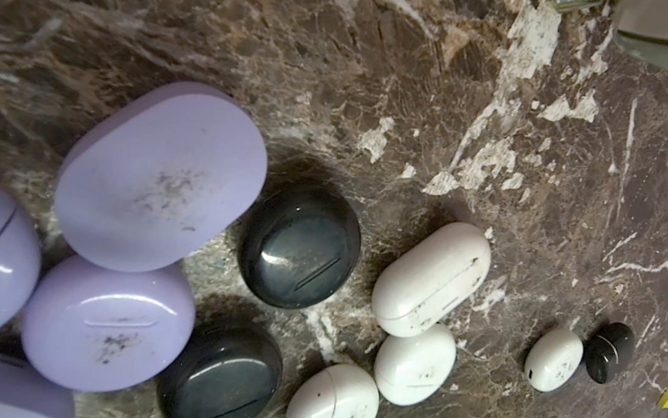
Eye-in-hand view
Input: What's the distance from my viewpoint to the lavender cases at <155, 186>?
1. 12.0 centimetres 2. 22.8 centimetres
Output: 1
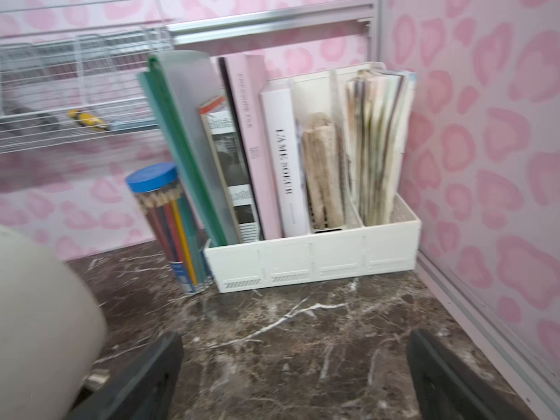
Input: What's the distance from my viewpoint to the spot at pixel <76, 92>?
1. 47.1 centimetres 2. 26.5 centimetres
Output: 1
